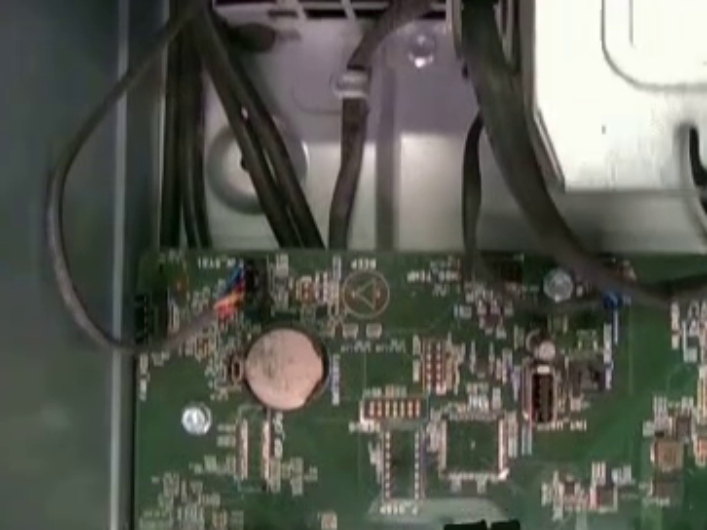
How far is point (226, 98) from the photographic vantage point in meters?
0.215

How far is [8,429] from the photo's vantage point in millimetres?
157

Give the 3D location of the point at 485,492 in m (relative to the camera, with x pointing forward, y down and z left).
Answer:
(0.201, 0.059, -0.035)

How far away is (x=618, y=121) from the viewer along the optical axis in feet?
0.385

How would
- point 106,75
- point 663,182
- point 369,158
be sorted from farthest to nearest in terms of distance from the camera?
point 369,158 → point 106,75 → point 663,182

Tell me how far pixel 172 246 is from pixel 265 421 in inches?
2.13

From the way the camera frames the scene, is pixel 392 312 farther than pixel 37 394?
Yes

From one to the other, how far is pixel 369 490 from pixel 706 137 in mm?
129

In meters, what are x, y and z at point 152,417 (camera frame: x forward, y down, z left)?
(0.211, 0.040, 0.052)

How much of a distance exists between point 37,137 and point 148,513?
10.3cm

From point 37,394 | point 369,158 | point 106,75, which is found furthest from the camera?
point 369,158

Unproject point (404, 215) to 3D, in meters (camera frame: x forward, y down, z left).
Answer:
(0.217, -0.014, -0.015)

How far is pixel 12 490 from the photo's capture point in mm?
159

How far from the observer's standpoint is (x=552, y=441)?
0.199 m

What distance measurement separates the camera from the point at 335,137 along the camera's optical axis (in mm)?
222

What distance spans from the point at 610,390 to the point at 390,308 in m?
0.062

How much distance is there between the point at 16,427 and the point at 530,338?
11.9 cm

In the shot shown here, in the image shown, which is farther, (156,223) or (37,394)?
(156,223)

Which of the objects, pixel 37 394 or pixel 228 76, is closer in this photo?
pixel 37 394

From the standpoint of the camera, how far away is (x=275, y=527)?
0.681 feet

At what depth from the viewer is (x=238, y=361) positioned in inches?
7.95

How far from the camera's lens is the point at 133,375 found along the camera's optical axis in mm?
212

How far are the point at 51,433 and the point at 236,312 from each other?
0.175ft
